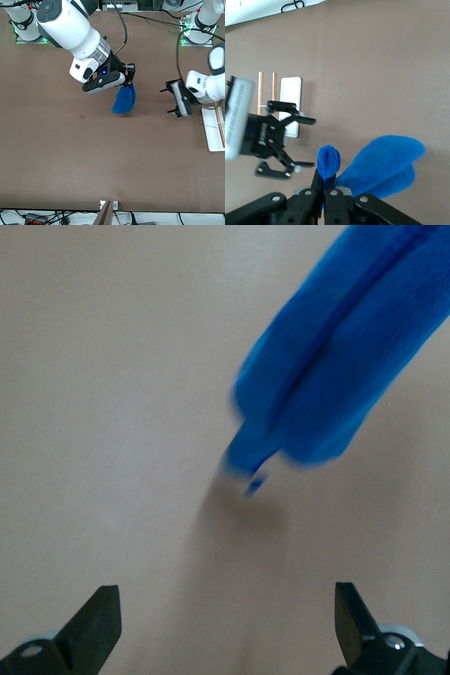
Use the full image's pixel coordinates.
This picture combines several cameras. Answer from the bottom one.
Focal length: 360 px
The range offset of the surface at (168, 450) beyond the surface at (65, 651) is 301 mm.
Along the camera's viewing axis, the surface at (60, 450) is 385 mm out.
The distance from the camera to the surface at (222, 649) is 351 mm.
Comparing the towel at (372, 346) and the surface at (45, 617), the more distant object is the surface at (45, 617).
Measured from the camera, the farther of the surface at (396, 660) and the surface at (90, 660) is the surface at (90, 660).
